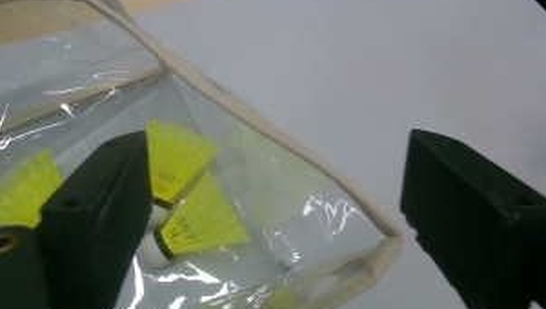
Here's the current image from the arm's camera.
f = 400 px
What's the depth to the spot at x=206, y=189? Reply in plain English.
The distance from the camera to the spot at x=206, y=189 is 335 mm.

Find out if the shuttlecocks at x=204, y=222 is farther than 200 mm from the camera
yep

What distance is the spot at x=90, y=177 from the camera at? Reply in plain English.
Relative to the camera, the spot at x=90, y=177 sits at a depth of 74 mm.

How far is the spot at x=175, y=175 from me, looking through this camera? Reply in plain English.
The spot at x=175, y=175 has a depth from the camera of 313 mm.

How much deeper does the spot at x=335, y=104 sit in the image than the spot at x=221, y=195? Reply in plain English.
The range offset of the spot at x=335, y=104 beyond the spot at x=221, y=195 is 80 mm.

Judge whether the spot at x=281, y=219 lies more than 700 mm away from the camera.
nope

